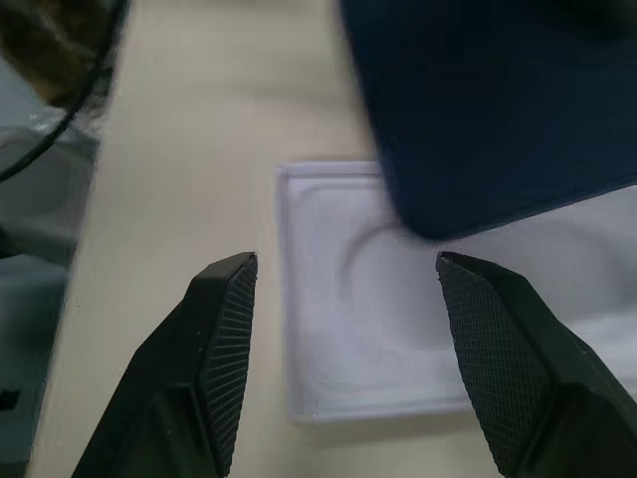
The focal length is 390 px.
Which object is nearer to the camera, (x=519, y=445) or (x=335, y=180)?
(x=519, y=445)

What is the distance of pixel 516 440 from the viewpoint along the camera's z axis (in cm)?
6.6

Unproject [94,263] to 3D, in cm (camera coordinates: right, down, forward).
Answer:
(-8.2, 0.9, 14.6)

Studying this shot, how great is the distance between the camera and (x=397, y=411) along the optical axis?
0.410ft

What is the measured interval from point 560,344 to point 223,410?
0.057m

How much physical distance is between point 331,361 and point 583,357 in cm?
8.4

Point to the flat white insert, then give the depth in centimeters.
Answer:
(378, 328), 13.7 centimeters

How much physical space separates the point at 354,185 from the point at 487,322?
9.2 centimetres

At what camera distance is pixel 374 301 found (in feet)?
0.462

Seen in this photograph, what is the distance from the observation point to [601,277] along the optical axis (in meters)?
0.140

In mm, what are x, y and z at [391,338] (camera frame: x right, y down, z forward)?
(27, 35, 136)

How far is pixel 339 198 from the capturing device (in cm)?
15.7

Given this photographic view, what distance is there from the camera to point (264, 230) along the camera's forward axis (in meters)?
0.153

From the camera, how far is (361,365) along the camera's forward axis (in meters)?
0.132

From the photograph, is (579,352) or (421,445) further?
(421,445)

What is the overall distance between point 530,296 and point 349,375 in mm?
75

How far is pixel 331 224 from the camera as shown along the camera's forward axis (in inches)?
6.02
